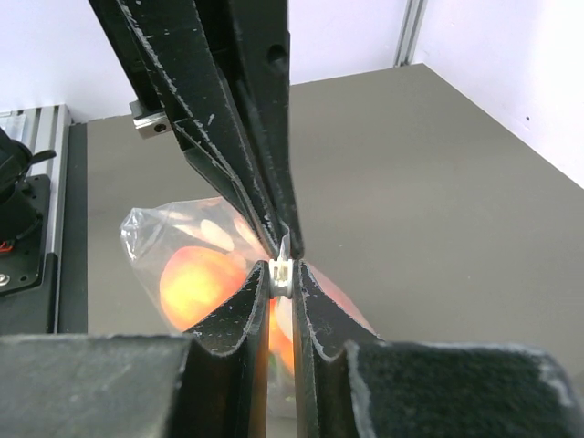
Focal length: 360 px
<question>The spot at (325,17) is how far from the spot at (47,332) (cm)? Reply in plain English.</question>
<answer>Going straight from the spot at (47,332) to the spot at (325,17) covers 70.9 cm.</answer>
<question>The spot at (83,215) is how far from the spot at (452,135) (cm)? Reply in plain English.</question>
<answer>Going straight from the spot at (452,135) to the spot at (83,215) covers 60.1 cm.</answer>
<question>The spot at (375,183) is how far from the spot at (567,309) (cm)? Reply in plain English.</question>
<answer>Going straight from the spot at (567,309) to the spot at (375,183) covers 28.0 cm.</answer>
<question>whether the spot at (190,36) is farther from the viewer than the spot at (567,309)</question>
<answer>no</answer>
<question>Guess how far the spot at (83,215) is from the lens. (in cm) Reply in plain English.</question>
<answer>The distance between the lens and the spot at (83,215) is 49.6 cm.</answer>
